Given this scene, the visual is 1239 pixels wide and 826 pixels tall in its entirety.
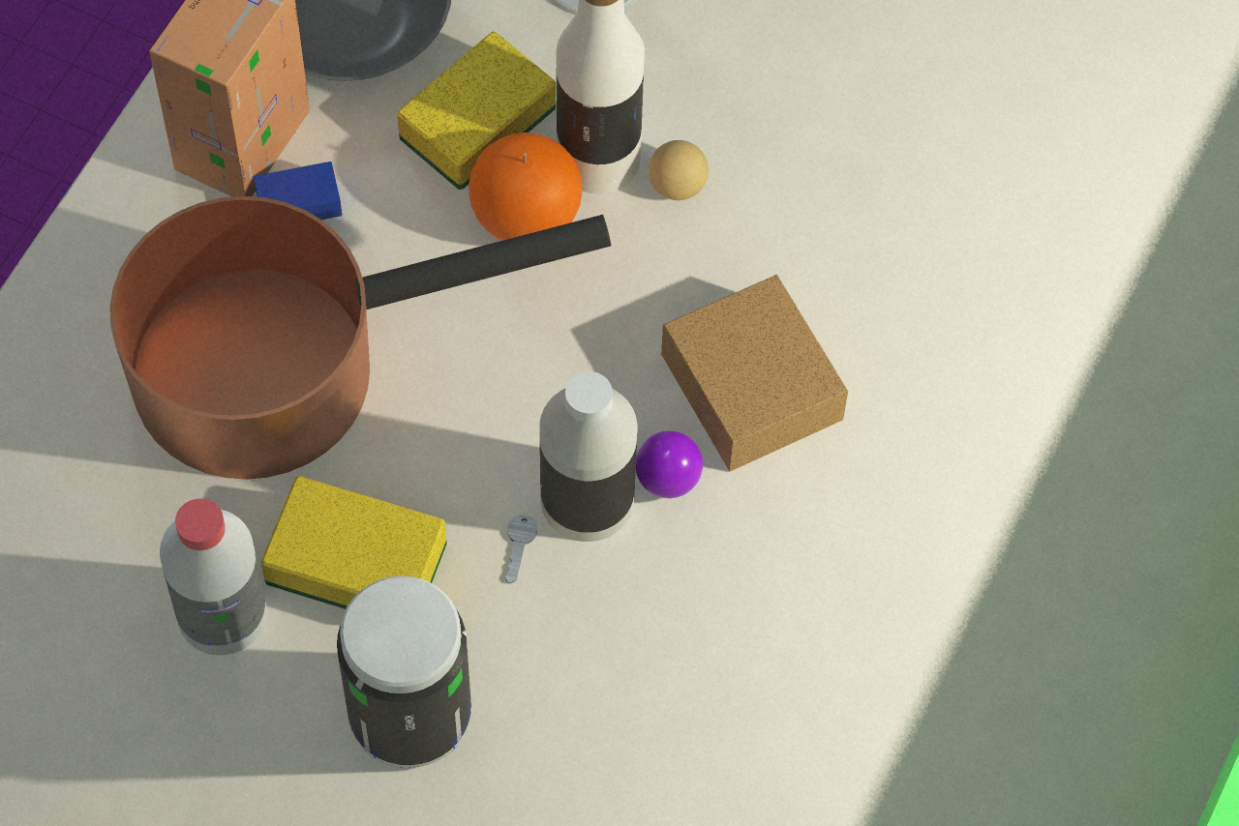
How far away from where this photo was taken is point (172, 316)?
2198 mm

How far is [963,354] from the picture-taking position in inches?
86.57

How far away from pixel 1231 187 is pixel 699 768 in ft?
1.94

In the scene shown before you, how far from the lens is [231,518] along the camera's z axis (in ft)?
6.59

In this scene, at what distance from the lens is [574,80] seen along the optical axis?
2132mm

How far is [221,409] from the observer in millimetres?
2166

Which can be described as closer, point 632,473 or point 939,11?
point 632,473

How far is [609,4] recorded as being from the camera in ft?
6.79

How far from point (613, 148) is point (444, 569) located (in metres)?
0.32

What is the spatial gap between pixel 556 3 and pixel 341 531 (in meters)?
0.47

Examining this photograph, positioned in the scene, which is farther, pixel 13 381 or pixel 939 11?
pixel 939 11

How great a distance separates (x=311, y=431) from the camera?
2114mm

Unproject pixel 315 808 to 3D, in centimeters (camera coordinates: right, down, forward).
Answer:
(-19.7, 25.6, 204.1)

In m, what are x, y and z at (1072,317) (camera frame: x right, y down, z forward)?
(0.317, -0.067, 2.214)

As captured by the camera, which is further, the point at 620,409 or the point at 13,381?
the point at 13,381

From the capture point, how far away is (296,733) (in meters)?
2.06

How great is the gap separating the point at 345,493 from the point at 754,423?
278 mm
